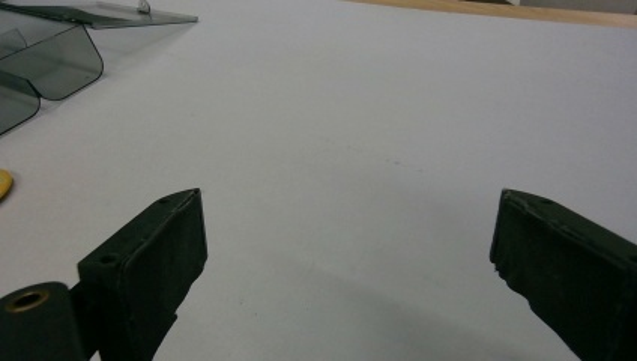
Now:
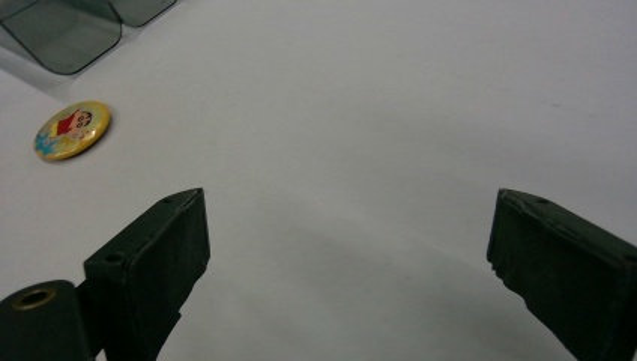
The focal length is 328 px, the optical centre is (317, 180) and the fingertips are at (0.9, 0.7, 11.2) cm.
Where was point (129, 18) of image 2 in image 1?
[49, 93]
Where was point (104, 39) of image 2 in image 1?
[21, 112]
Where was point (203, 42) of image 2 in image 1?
[117, 114]
